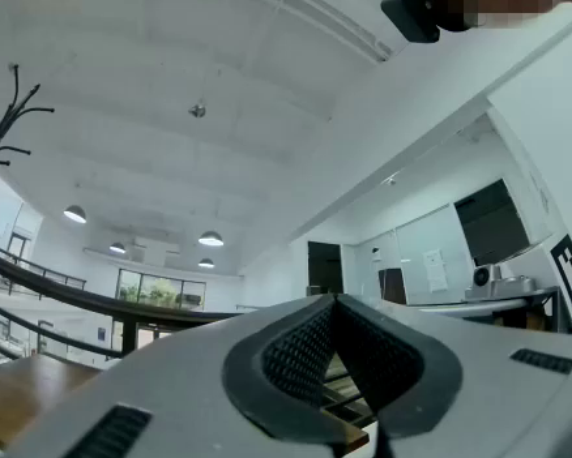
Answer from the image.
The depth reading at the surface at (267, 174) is 17.3 ft.
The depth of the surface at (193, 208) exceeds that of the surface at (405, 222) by 8.8 ft.
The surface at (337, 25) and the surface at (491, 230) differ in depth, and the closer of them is the surface at (337, 25).
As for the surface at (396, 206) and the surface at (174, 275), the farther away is the surface at (174, 275).
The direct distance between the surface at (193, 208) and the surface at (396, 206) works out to 21.1 ft.
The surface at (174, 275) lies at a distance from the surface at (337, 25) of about 34.5 ft.
